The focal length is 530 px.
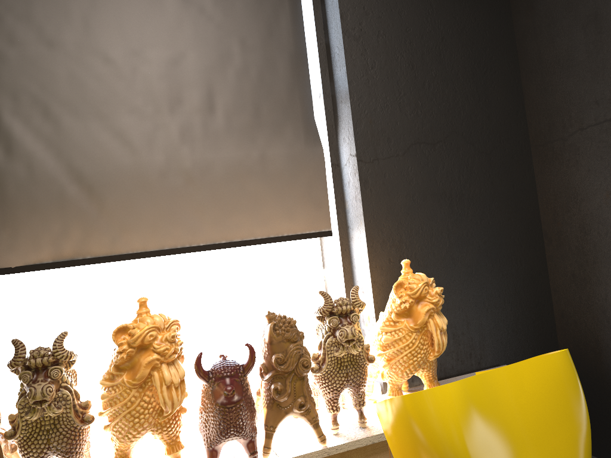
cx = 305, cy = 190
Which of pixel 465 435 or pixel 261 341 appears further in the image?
pixel 261 341

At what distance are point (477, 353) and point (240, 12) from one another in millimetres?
2165

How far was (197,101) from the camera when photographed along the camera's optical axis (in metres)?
2.61

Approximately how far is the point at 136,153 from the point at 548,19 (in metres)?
2.25

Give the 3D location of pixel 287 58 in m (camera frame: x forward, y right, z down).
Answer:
(2.80, -0.10, -0.70)

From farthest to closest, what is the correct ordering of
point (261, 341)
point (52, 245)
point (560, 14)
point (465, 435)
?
point (560, 14) → point (52, 245) → point (261, 341) → point (465, 435)

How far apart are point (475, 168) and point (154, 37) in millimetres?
1797

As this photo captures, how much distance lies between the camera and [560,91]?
2.79m

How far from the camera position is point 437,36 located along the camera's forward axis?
9.43ft

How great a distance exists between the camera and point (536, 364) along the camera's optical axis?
5.31ft

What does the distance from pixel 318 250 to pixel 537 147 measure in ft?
4.48

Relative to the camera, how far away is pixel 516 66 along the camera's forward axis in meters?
3.04

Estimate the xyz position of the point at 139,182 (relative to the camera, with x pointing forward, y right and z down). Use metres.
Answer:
(2.47, -0.77, -0.04)

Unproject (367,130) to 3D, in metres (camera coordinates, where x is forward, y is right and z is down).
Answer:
(2.67, 0.32, -0.31)

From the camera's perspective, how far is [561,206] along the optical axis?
2.85 metres

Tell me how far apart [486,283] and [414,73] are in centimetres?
119

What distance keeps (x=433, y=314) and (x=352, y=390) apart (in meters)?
0.45

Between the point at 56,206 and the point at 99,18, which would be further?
the point at 99,18

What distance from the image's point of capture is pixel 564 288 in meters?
2.87

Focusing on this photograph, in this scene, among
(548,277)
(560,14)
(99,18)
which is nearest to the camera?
(99,18)

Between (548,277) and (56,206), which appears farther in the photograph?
(548,277)

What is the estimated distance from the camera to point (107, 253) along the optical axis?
240 cm

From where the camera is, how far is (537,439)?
154 centimetres
